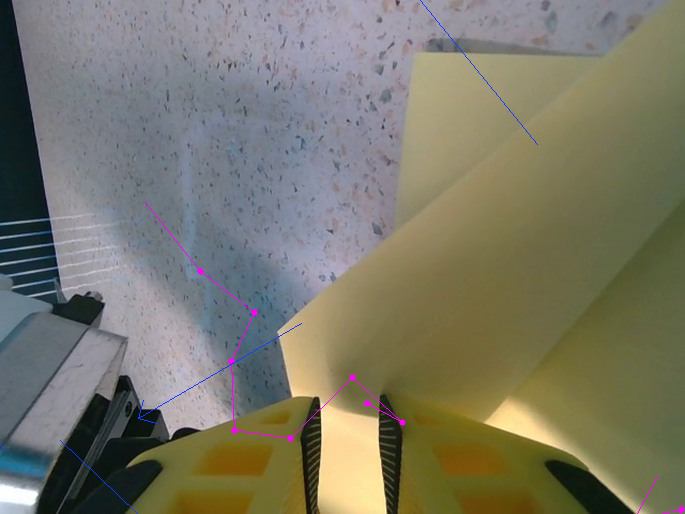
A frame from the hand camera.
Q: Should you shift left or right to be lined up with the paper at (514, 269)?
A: right
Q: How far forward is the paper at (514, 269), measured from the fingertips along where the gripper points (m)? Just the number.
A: 0.008
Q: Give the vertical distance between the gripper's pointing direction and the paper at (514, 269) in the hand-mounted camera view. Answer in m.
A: 0.033 up
